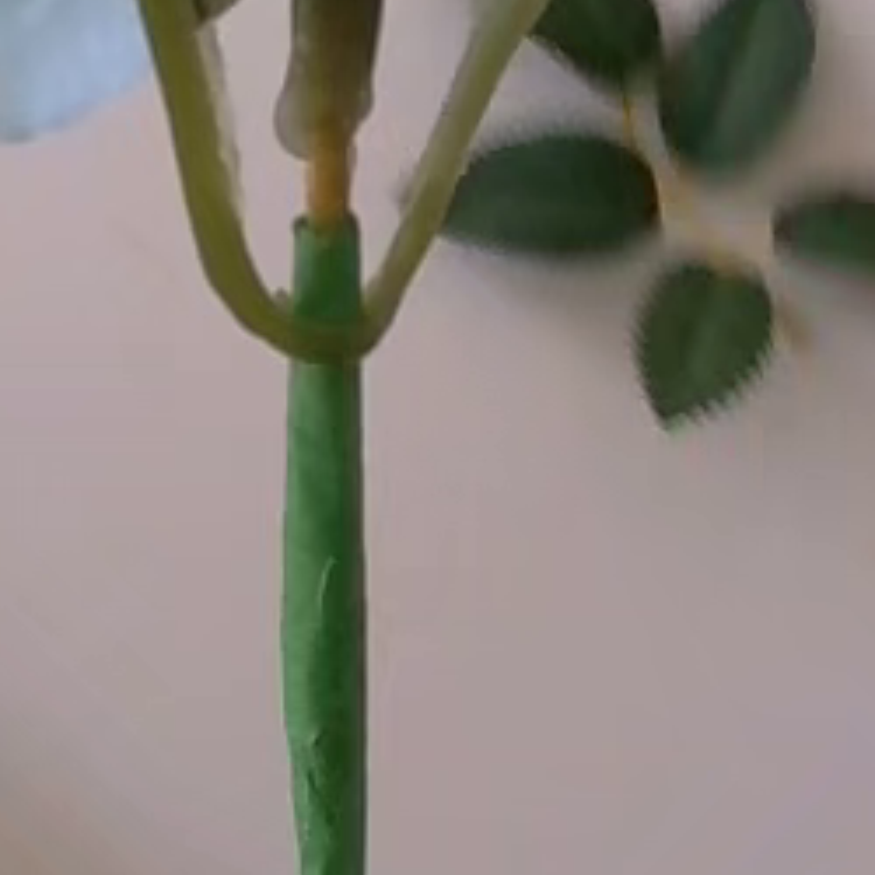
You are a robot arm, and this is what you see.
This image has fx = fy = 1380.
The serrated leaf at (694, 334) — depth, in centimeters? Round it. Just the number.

32

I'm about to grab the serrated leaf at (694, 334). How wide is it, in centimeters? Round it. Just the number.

3

